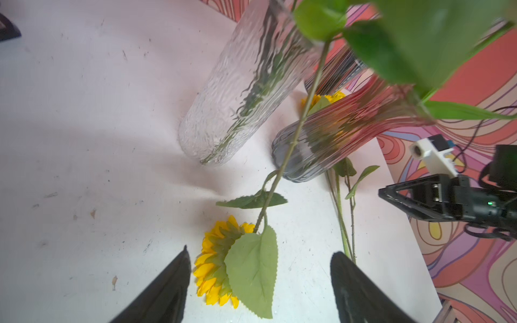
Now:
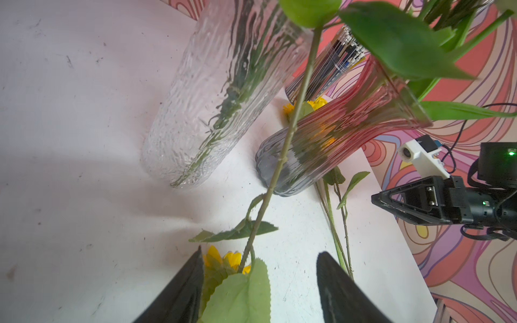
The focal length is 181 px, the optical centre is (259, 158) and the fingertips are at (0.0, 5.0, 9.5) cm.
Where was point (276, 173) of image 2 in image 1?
[287, 154]
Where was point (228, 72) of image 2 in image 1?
[256, 72]
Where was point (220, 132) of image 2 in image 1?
[245, 119]
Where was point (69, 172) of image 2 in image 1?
[123, 146]
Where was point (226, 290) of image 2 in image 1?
[243, 244]
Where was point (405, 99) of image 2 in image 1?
[409, 99]
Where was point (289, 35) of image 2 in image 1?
[304, 46]
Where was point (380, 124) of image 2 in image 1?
[388, 120]
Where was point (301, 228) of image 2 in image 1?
[309, 212]
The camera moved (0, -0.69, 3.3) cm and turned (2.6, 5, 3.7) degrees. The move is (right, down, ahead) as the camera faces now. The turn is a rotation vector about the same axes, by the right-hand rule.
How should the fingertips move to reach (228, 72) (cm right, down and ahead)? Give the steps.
Same point in image 1: (256, 72)
Lens distortion: small, but non-square pixels can throw off triangulation
Depth ≈ 11.1 cm
Right of the camera ≈ -1.9 cm
Down from the camera ≈ -4.9 cm
Offset = (right, down, depth) - fingertips = (-1.9, -4.9, 11.1) - (0.0, 5.0, 9.5) = (-1.9, -9.9, 1.6) cm
Would the fingertips close on that exact spot? no
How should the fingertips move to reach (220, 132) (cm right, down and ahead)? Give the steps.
Same point in image 1: (245, 119)
Lens distortion: small
Corrected for the turn = (245, 119) rotated by (-2.6, -5, -3.7) degrees = (227, 129)
Shift in x = 227 - 220 = 7 px, too small to triangulate
Depth ≈ 14.8 cm
Right of the camera = (x - centre x) * depth / focal length = (220 - 259) * 14.8 / 181 = -3.2 cm
Down from the camera = (y - centre y) * depth / focal length = (132 - 158) * 14.8 / 181 = -2.1 cm
Offset = (right, down, depth) - fingertips = (-3.2, -2.1, 14.8) - (0.0, 5.0, 9.5) = (-3.2, -7.1, 5.3) cm
Would the fingertips close on that exact spot? no
